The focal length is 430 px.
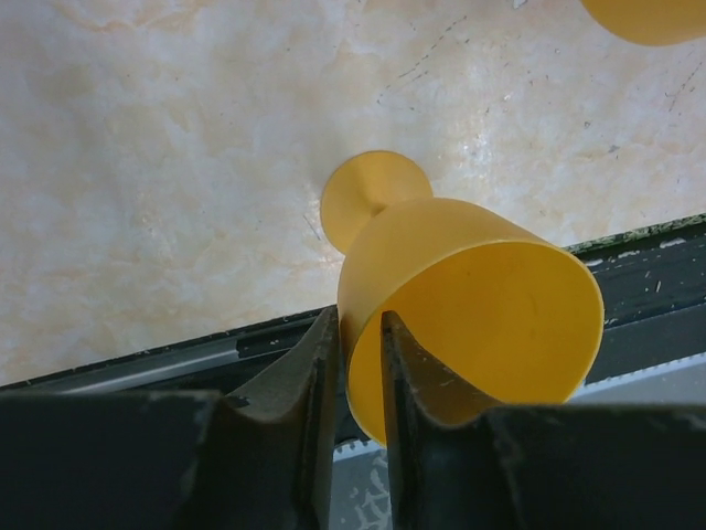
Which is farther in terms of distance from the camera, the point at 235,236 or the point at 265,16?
the point at 235,236

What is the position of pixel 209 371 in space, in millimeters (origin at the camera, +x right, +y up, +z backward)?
(-108, -76, -310)

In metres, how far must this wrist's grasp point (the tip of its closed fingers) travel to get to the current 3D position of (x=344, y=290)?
0.012

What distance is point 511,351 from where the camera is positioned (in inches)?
6.82

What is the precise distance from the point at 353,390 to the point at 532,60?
0.753 feet

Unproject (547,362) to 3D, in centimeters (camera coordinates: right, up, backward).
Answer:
(7.0, -3.6, -16.0)

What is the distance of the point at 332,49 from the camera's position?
24.0 cm

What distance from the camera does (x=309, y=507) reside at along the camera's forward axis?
70 millimetres

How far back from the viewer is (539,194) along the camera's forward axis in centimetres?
29.5

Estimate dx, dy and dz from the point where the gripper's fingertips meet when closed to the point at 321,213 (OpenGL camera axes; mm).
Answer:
(-25, 52, -128)

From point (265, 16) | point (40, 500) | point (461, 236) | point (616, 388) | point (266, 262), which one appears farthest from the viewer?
point (616, 388)

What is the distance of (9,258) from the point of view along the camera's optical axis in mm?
261

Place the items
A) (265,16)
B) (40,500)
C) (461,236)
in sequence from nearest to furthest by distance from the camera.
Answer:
(40,500) → (461,236) → (265,16)

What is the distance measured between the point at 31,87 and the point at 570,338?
0.286 metres

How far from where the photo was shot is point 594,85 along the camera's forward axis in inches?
10.61

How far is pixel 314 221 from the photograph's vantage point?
0.918ft

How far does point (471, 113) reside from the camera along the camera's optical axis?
26.6 cm

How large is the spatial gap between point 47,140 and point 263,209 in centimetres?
12.3

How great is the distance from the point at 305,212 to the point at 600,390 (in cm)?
29.8

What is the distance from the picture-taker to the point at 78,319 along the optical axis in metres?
0.284

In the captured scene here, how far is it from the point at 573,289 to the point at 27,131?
282 millimetres

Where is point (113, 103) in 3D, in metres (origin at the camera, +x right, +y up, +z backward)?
(-0.135, 0.089, -0.235)

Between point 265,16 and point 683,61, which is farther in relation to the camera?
point 683,61

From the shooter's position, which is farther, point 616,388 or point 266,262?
point 616,388

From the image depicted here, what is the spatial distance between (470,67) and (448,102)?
0.023 m

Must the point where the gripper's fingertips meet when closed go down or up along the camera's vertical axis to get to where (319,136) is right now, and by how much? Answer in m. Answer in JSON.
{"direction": "up", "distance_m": 0.097}

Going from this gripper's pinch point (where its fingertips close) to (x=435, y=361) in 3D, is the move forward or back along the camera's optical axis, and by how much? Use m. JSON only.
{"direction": "back", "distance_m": 0.051}
